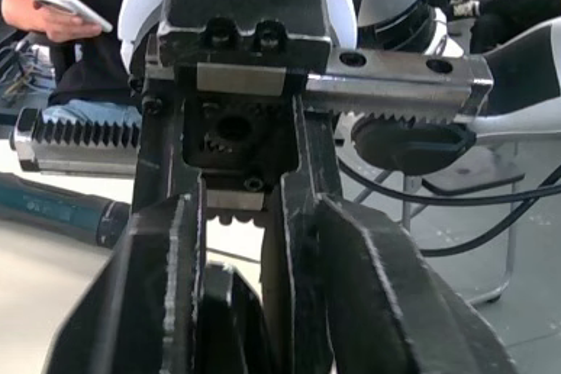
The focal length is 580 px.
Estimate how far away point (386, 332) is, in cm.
6.2
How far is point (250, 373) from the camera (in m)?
0.081
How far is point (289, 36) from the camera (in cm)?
11.4
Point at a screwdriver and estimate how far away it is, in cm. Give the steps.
Location: (94, 221)
Edge pixels: (33, 225), (43, 184)
Apparent size = √((43 - 33)² + (225 - 184)²) = 42 px
Actual size ≈ 3.2 cm
Distance from the camera = focal length · actual size / apparent size = 580 · 3.2 / 42 = 44.2 cm
